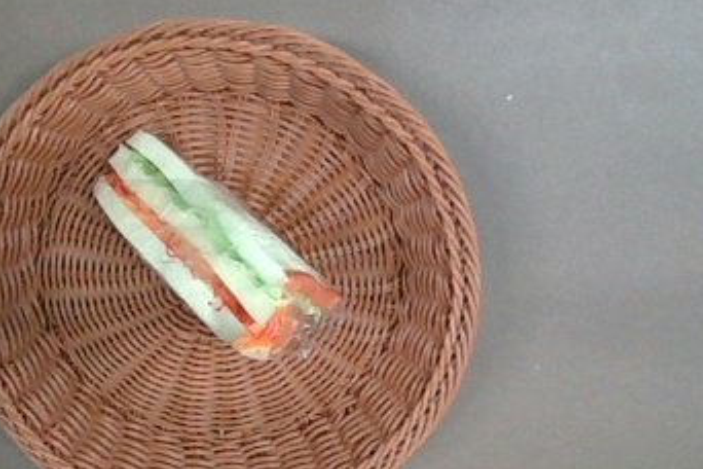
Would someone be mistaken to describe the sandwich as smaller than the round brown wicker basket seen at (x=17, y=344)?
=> no
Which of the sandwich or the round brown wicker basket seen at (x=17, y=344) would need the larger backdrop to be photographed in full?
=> the round brown wicker basket
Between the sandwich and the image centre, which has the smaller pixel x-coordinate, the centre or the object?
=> the object
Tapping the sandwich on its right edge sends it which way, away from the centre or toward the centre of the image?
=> away from the centre
